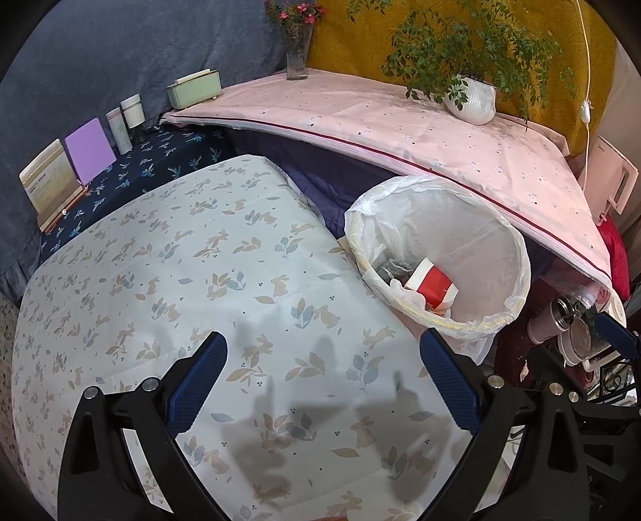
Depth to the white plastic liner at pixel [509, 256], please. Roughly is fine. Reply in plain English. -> The camera is 28 centimetres from the white plastic liner at pixel [509, 256].
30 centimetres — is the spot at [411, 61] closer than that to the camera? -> no
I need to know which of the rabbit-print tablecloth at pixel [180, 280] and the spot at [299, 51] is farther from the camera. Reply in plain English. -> The more distant is the spot at [299, 51].
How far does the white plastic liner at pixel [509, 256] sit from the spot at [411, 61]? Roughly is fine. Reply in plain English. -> Around 57 centimetres, point to point.
